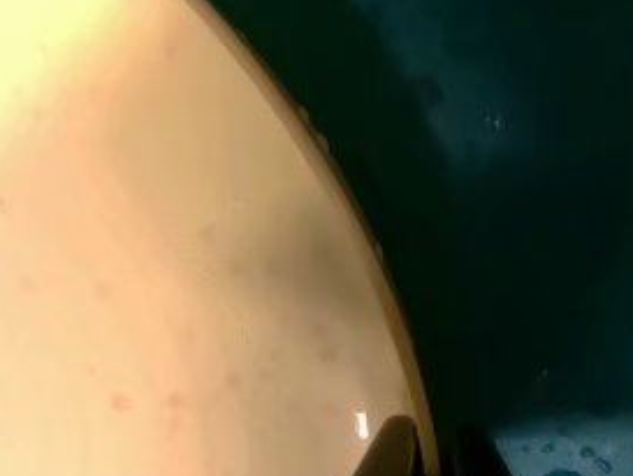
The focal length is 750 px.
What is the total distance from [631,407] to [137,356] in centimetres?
6.7

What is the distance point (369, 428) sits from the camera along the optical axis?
0.101m

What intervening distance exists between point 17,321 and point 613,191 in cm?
8.5

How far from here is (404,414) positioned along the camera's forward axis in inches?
3.87

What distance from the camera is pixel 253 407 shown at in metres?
0.106

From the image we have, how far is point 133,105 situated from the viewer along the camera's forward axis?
9.8 centimetres

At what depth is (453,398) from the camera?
0.333ft

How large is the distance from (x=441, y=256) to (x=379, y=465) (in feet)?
0.092

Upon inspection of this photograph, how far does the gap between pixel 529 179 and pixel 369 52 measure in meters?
0.025

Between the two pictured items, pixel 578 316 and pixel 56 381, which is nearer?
pixel 578 316

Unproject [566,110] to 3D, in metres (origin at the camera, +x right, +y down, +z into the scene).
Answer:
(0.029, -0.015, 0.084)

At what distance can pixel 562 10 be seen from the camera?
80 millimetres

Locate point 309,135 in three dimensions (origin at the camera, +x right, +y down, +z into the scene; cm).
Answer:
(-0.1, -1.3, 9.3)

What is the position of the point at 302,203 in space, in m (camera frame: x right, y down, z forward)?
(-0.001, -0.004, 0.095)

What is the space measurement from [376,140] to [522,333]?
0.102 ft

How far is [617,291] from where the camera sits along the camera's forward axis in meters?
0.089

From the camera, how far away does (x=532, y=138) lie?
3.40 inches

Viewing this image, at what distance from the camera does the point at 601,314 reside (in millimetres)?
90

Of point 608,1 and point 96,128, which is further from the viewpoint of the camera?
point 96,128
